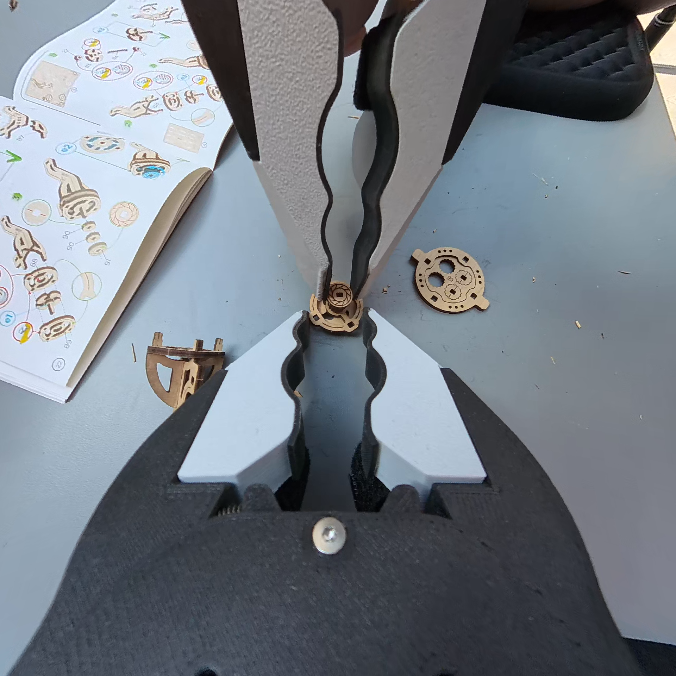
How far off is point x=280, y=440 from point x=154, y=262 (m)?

0.144

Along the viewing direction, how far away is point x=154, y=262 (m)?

0.161

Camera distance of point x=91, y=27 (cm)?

20.5

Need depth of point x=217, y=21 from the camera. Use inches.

2.7

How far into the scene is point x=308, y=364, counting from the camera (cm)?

15.0

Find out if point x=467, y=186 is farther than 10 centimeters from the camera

yes

